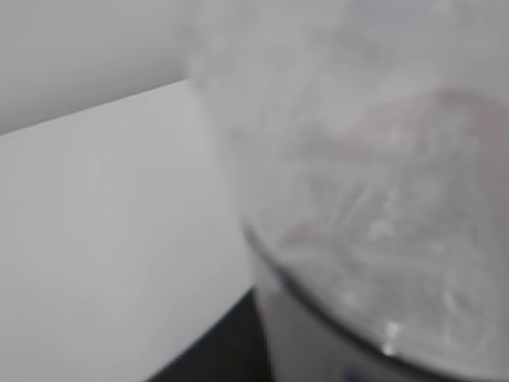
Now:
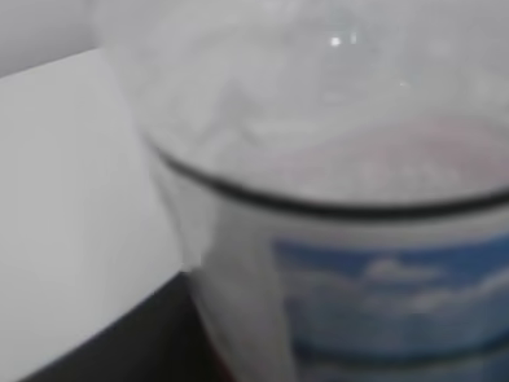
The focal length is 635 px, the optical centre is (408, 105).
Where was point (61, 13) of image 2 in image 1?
[161, 47]
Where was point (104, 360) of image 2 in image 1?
on the gripper
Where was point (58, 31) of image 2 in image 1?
[157, 64]
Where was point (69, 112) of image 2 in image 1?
[168, 144]
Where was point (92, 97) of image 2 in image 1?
[188, 131]
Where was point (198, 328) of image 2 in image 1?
on the gripper
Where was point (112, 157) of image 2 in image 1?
[208, 192]
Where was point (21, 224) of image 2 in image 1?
[127, 255]
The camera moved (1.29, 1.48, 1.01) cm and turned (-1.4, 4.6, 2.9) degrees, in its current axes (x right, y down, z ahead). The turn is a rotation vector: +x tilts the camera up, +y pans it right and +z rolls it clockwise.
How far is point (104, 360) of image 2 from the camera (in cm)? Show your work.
Match in image 1: it moves with the camera, so can't triangulate
Depth by eye ≈ 7.8 cm
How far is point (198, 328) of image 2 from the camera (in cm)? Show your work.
Match in image 1: it moves with the camera, so can't triangulate
Depth by eye ≈ 9.5 cm
